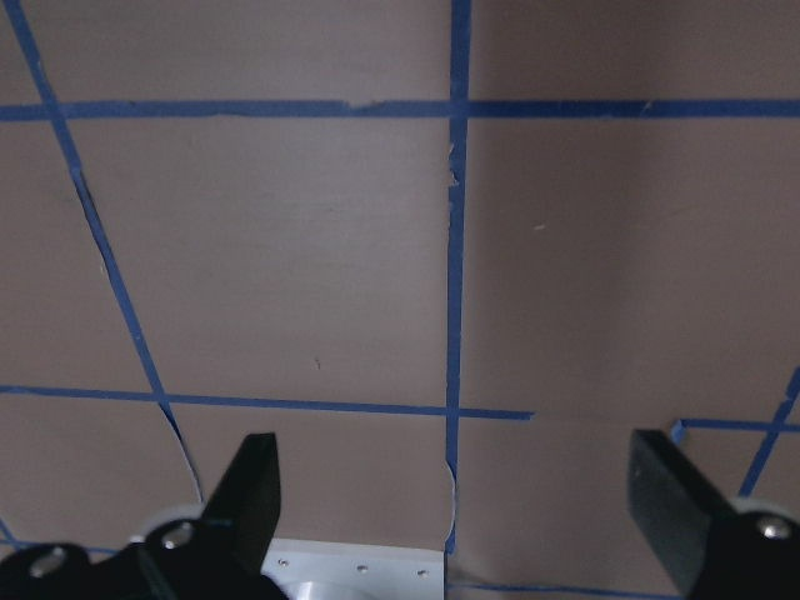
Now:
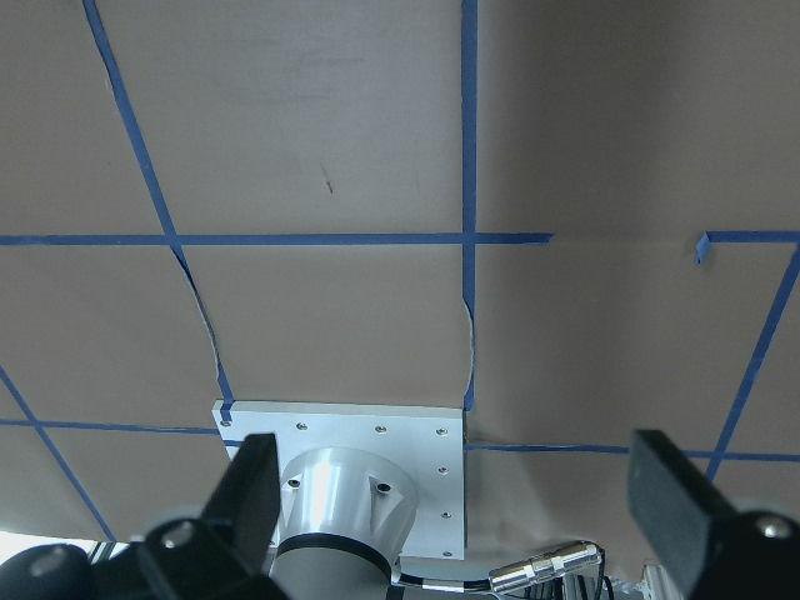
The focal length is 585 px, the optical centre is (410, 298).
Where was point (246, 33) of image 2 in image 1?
[241, 237]
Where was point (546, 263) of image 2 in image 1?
[527, 436]
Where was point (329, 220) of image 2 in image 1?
[316, 391]
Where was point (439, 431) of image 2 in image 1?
[420, 572]
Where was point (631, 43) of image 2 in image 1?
[610, 266]
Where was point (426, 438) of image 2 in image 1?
[407, 577]
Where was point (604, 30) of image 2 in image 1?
[584, 255]
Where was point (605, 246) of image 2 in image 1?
[584, 426]
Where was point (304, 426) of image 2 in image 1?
[286, 562]
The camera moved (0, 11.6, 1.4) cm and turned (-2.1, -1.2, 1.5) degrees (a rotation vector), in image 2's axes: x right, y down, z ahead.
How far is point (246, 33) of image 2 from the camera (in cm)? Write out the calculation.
In image 1: (241, 237)
Lens distortion: small
With the camera's turn undone = (241, 237) rotated by (2.1, 1.2, -1.5) degrees = (252, 220)
Disparity in y = 220 - 33 = 187 px
Pixels from centre = 220 - 298 = -78 px
Depth = (focal length * move down - pixels from centre * move ahead) / disparity = (585 * 11.6 - (-78) * 1.4) / 187 = (6786 - (-109.2)) / 187 = 6895.2 / 187 = 36.9 cm
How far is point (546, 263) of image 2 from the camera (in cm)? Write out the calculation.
In image 1: (527, 436)
Lens distortion: small
With the camera's turn undone = (527, 436) rotated by (2.1, 1.2, -1.5) degrees = (542, 411)
Disparity in y = 411 - 263 = 148 px
Pixels from centre = 411 - 298 = 113 px
Depth = (focal length * move down - pixels from centre * move ahead) / disparity = (585 * 11.6 - 113 * 1.4) / 148 = (6786 - 158.2) / 148 = 6627.8 / 148 = 44.8 cm
